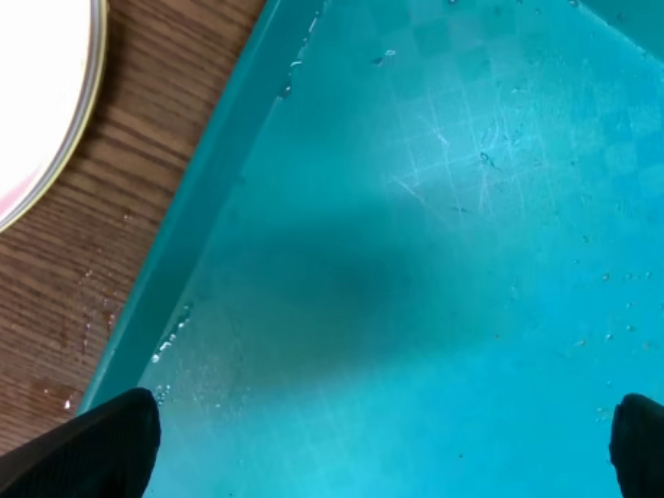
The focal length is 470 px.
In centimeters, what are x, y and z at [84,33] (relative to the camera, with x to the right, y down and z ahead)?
(-7.9, -7.0, 16.1)

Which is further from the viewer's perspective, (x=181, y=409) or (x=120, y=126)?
(x=181, y=409)

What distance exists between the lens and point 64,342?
19.7cm

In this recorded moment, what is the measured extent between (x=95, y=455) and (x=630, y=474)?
3.76 inches

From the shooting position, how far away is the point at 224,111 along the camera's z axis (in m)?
0.17

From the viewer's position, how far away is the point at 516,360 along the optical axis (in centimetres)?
19.9

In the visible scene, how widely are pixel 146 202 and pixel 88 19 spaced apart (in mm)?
62

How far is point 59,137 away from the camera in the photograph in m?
0.17

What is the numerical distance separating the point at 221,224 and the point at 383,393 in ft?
0.32

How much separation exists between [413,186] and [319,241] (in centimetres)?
4.3

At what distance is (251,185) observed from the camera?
18.1 cm

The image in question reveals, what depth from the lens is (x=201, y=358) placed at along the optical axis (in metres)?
0.20

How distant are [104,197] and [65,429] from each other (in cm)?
12.1

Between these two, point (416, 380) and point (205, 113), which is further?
point (416, 380)

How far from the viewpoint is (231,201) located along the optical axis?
0.600ft

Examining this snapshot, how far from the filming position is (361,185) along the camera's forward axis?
0.18 m

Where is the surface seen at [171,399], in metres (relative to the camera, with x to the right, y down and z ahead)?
(-0.066, 0.062, 0.202)

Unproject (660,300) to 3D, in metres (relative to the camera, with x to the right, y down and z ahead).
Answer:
(0.146, 0.023, 0.192)

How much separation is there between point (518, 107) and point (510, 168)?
0.92 inches

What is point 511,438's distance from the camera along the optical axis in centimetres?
20.8

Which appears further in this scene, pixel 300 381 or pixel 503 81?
pixel 300 381
